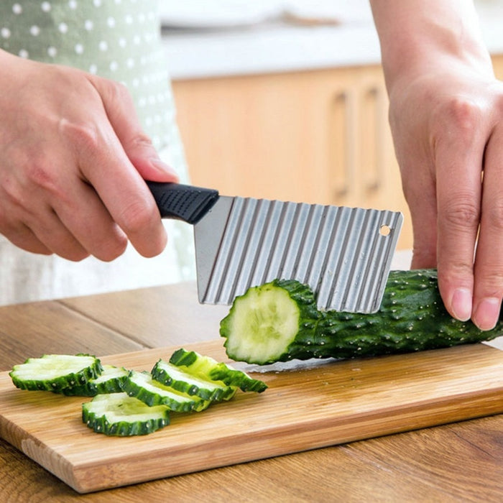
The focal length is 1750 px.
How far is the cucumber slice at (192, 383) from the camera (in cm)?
87.5
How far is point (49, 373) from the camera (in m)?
0.897
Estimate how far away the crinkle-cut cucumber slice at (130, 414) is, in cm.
85.0
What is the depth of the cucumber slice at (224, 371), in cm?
88.7
